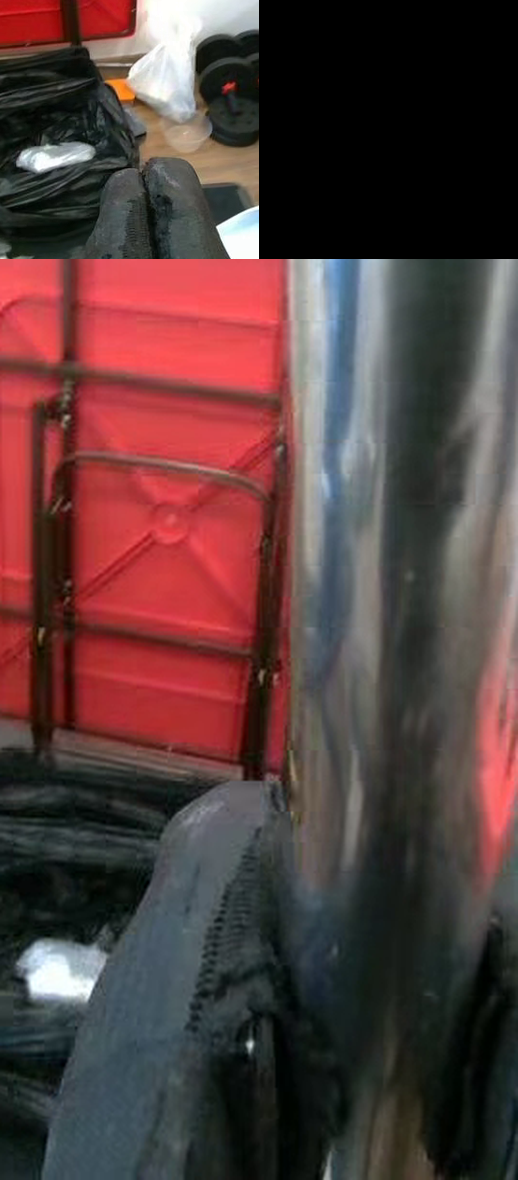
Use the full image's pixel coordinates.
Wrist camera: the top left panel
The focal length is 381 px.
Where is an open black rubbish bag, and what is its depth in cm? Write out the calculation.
Pixel: (17, 143)
Endpoints: (12, 60), (44, 232)
Size in the image = sqrt((44 - 12)**2 + (232 - 60)**2) = 175 px
Actual size ~ 48.0 cm
Distance = focal length * actual size / size in the image = 381 * 48.0 / 175 = 104.5 cm
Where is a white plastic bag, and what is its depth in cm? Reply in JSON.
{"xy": [166, 78], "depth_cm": 135.8}
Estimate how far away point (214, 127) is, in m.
1.294
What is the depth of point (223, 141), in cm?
128.7
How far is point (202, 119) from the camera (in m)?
1.342
